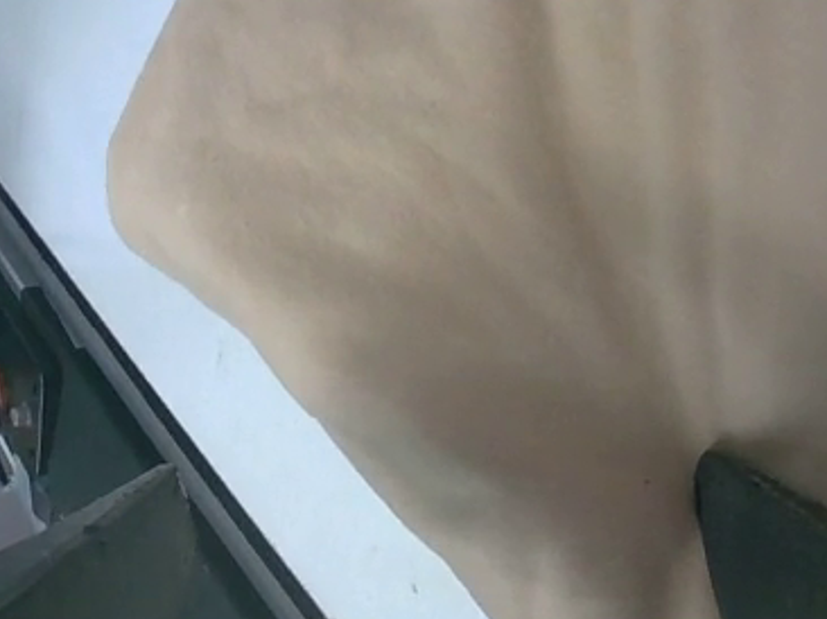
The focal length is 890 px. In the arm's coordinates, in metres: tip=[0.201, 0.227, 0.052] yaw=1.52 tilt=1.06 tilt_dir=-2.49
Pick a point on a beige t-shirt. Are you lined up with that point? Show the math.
Beige t-shirt: at (590, 154)
Spot straight below the gripper: (582, 448)
Offset right in the image ~ -0.004 m
Offset up in the image ~ 0.057 m
Image right, in the arm's axes = (cos(yaw), sin(yaw)) = (cos(1.52), sin(1.52)) = (0.051, 0.999)
Image up, in the arm's axes = (-sin(yaw), cos(yaw)) = (-0.999, 0.051)
Move = offset right * image right + offset up * image up = -0.004 * (0.051, 0.999) + 0.057 * (-0.999, 0.051) = (-0.057, -0.001) m
Target = tip + move = (0.201, 0.227) + (-0.057, -0.001) = (0.144, 0.226) m
Distance to move = sqrt((-0.057)**2 + (-0.001)**2) = 0.057 m
Lined up (within 0.02 m)? 0.057 >= 0.02, so no
